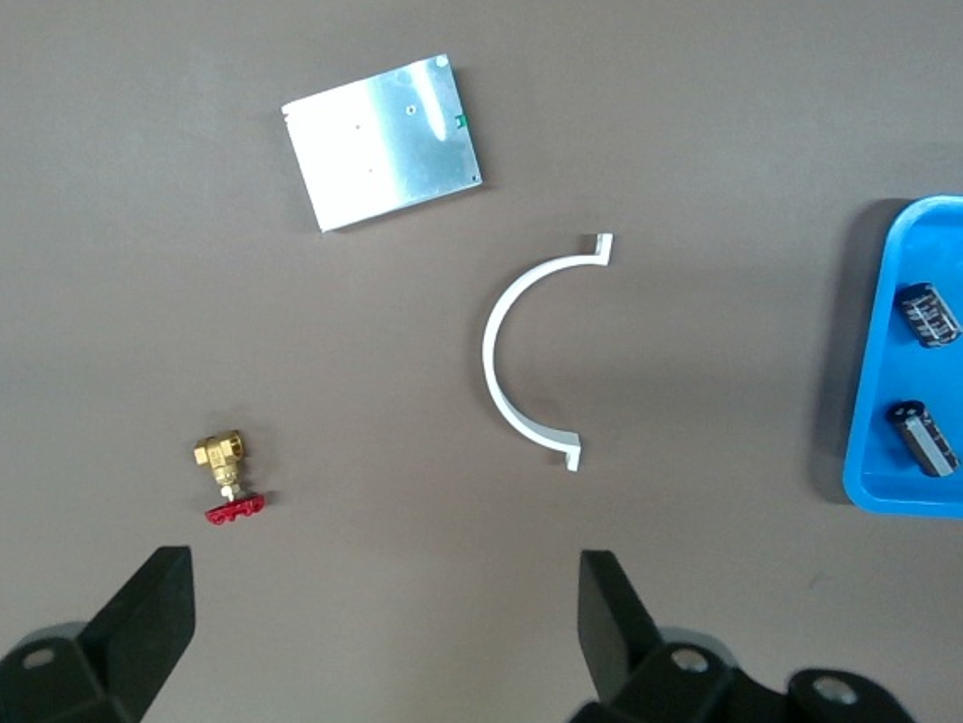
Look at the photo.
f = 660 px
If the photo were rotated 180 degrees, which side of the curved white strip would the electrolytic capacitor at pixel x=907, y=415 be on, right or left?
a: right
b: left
b
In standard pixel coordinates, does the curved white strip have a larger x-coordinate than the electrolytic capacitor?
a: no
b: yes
a
